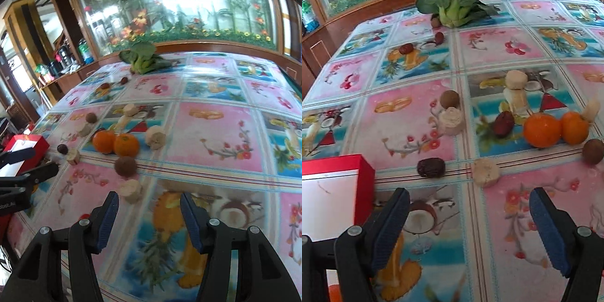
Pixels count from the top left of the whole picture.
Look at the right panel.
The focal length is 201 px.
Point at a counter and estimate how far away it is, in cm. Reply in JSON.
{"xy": [569, 52], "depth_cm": 27.7}
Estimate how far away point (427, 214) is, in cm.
15.8
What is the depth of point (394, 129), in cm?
22.0
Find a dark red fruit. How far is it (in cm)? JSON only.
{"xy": [503, 124], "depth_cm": 18.8}
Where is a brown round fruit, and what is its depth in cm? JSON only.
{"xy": [593, 151], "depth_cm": 15.4}
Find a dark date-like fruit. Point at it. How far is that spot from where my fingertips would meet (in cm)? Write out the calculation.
Where the fingertips would meet: pixel (468, 191), depth ≈ 13.1 cm
Dark date-like fruit: pixel (431, 167), depth ≈ 17.2 cm
Forward = object depth − fingertip depth = 17.2 − 13.1 = 4.1 cm
Right of the fingertips ≈ -3.2 cm
Down from the fingertips ≈ -1.0 cm
Total distance = √(forward² + right² + down²) = √(4.1² + (-3.2)² + (-1.0)²) = 5.3 cm
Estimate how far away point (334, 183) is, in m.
0.173
